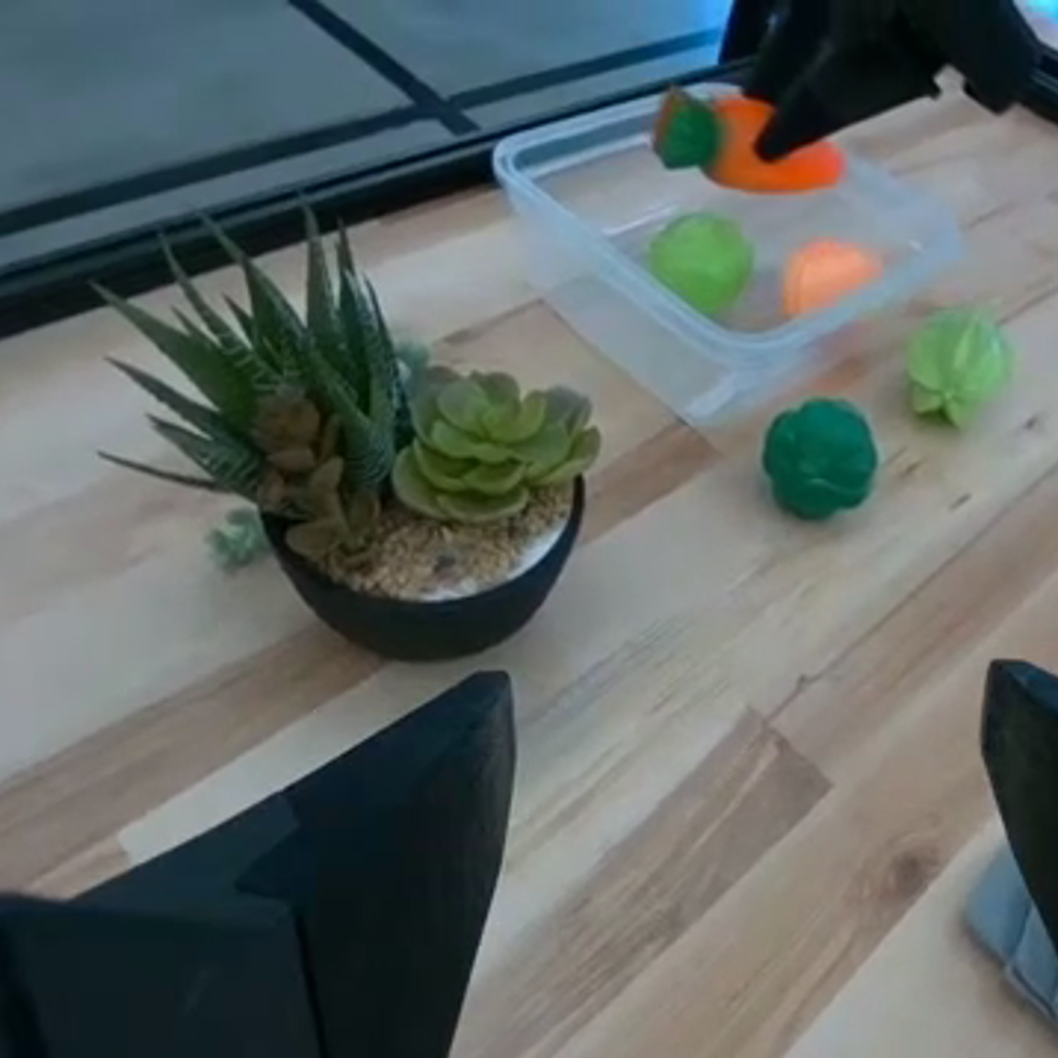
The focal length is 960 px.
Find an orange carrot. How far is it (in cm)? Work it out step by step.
Position in the image: (701, 128)
Opposite edges: (739, 186), (760, 100)
Size in pixels = sqrt((760 - 739)^2 + (186 - 100)^2) = 89 px
Real size ≈ 3.9 cm
Distance from the camera = focal length * real size / size in pixels = 960 * 3.9 / 89 = 42.1 cm
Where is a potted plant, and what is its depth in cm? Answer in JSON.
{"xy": [406, 462], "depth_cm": 29.1}
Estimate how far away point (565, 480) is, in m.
0.303
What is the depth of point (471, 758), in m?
0.089
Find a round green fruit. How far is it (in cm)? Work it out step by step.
Position in the image: (701, 249)
Opposite edges: (666, 228), (744, 286)
Size in pixels = sqrt((744 - 666)^2 + (286 - 228)^2) = 97 px
Real size ≈ 4.6 cm
Distance from the camera = focal length * real size / size in pixels = 960 * 4.6 / 97 = 45.5 cm
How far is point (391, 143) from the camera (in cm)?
215.8
